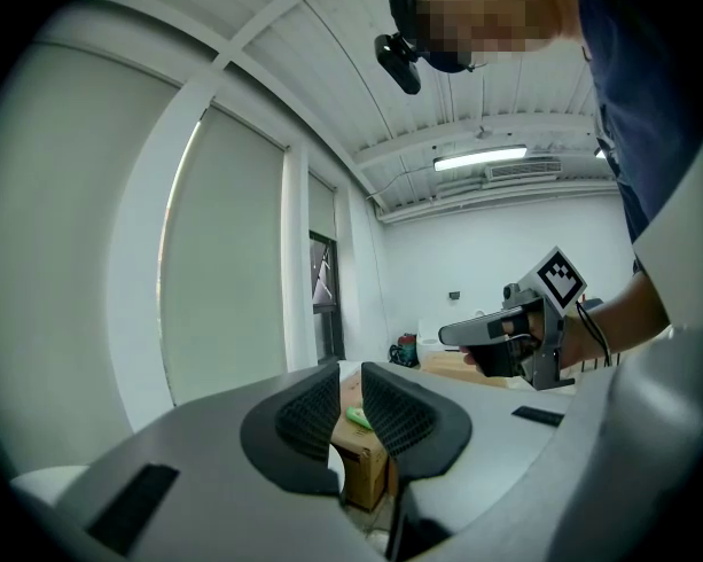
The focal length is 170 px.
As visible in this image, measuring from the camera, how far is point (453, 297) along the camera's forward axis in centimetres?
269.2

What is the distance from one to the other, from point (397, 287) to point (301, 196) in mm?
2369

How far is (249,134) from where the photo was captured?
960 millimetres

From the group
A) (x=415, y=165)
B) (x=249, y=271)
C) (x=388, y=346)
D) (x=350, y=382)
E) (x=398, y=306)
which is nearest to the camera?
(x=249, y=271)

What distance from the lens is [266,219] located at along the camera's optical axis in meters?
1.121

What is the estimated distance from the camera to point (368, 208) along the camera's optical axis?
2.607m

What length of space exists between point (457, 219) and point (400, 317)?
2039mm

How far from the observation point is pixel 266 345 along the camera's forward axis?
1.023 m

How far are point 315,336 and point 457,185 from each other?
3.077 m

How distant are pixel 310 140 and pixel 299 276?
132.1cm

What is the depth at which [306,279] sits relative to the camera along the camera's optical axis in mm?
1186

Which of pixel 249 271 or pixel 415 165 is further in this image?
pixel 415 165

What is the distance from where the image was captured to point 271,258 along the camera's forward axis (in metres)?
1.141

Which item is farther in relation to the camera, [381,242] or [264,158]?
[381,242]

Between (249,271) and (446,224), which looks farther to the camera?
(446,224)

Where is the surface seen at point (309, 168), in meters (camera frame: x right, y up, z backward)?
(-0.444, 1.196, -1.609)

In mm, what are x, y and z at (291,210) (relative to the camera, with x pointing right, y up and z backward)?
(-453, 539, -1225)

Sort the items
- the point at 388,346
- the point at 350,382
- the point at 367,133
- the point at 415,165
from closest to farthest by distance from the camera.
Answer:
the point at 350,382, the point at 367,133, the point at 415,165, the point at 388,346

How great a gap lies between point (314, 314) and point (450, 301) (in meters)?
2.278

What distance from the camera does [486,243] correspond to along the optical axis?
250.4cm

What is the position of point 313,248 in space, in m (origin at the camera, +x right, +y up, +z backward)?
(-0.423, 0.367, -1.891)

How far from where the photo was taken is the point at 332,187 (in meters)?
1.988

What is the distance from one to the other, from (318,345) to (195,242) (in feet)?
4.962
